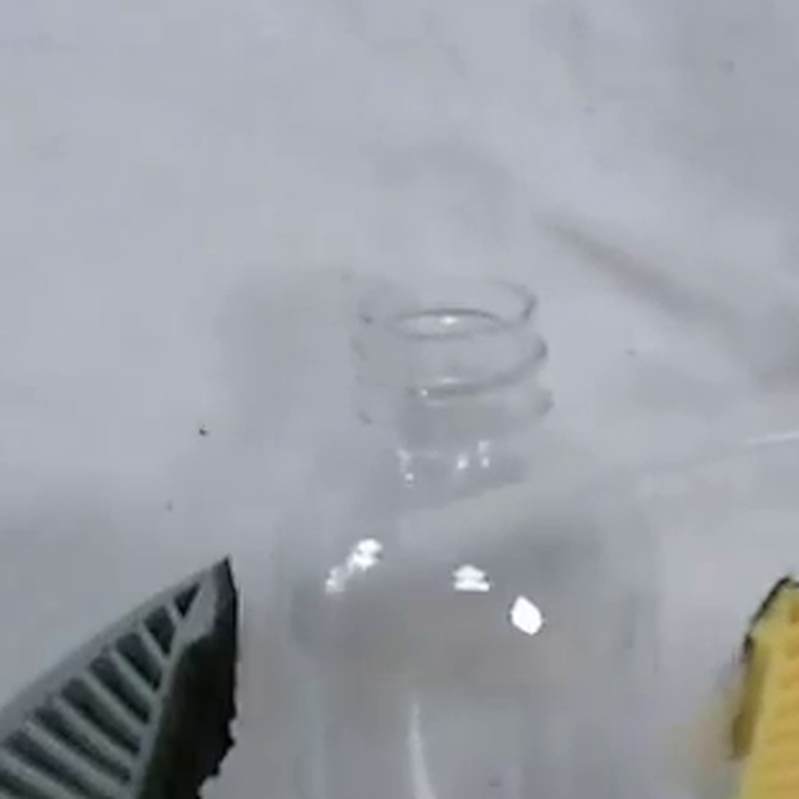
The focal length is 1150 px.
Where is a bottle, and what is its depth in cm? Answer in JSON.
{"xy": [469, 582], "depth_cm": 14.3}
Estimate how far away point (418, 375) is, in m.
0.140
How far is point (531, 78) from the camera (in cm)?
12.5
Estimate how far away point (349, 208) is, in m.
0.133
